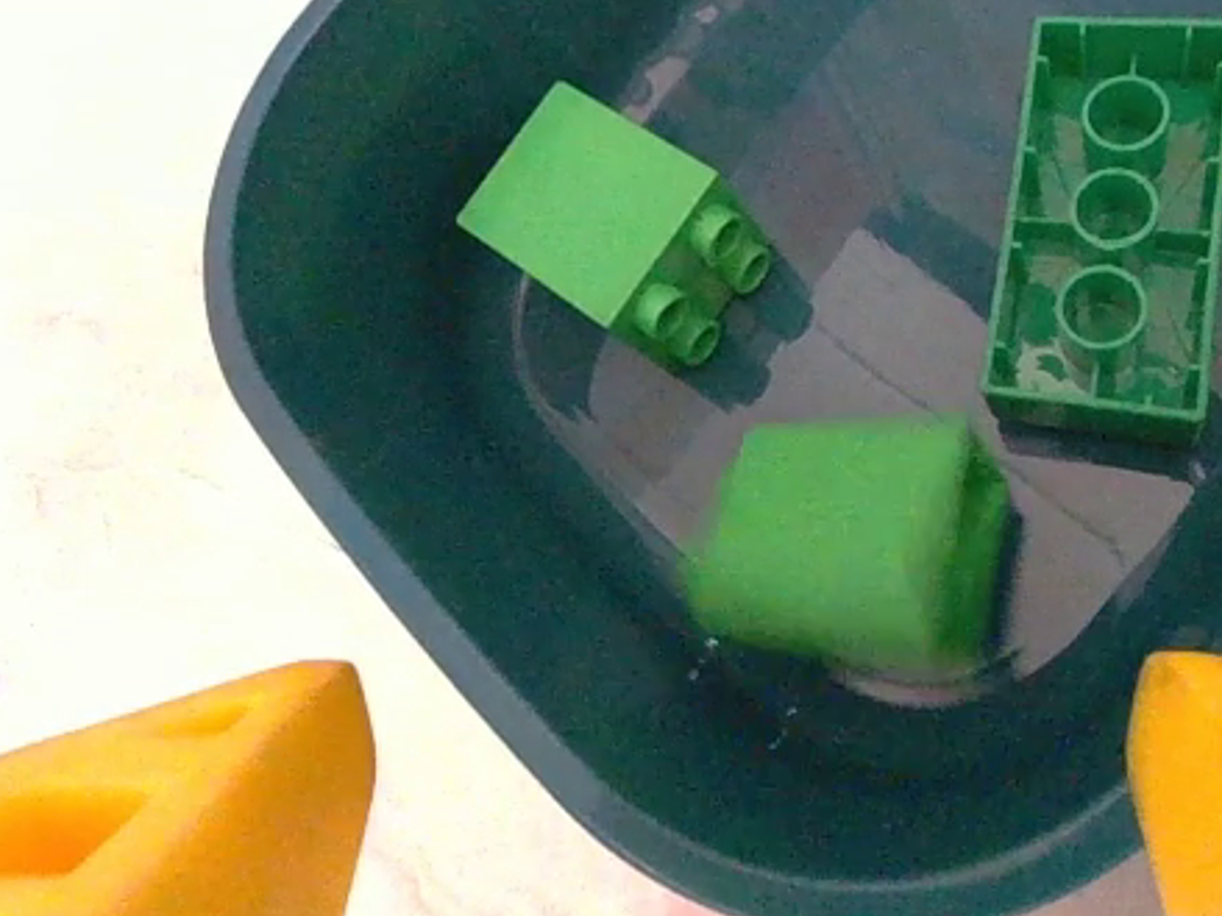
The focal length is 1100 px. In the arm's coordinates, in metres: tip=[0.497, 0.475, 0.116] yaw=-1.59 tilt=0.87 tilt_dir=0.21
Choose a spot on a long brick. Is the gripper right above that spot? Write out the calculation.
Long brick: at (1120, 224)
Spot straight below the gripper: (898, 727)
Gap right in the picture: about 0.043 m
Gap up in the picture: about 0.072 m
Picture right, in the arm's axes = (cos(yaw), sin(yaw)) = (cos(-1.59), sin(-1.59)) = (-0.019, -1.000)
Picture up, in the arm's axes = (-sin(yaw), cos(yaw)) = (1.000, -0.019)
Move = gap right * picture right + gap up * picture up = 0.043 * (-0.019, -1.000) + 0.072 * (1.000, -0.019) = (0.071, -0.044) m
New position = tip + move = (0.497, 0.475) + (0.071, -0.044) = (0.568, 0.431) m
Length of the move = sqrt(0.071^2 + (-0.044)^2) = 0.084 m
Lined up (within 0.02 m)? 0.084 >= 0.02, so no
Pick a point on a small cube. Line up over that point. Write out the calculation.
Small cube: at (591, 204)
Spot straight below the gripper: (898, 727)
Gap right in the picture: about -0.041 m
Gap up in the picture: about 0.082 m
Picture right, in the arm's axes = (cos(yaw), sin(yaw)) = (cos(-1.59), sin(-1.59)) = (-0.019, -1.000)
Picture up, in the arm's axes = (-sin(yaw), cos(yaw)) = (1.000, -0.019)
Move = gap right * picture right + gap up * picture up = -0.041 * (-0.019, -1.000) + 0.082 * (1.000, -0.019) = (0.083, 0.039) m
New position = tip + move = (0.497, 0.475) + (0.083, 0.039) = (0.580, 0.514) m
Length of the move = sqrt(0.083^2 + 0.039^2) = 0.092 m
Lined up before moving (within 0.02 m)? 0.092 >= 0.02, so no
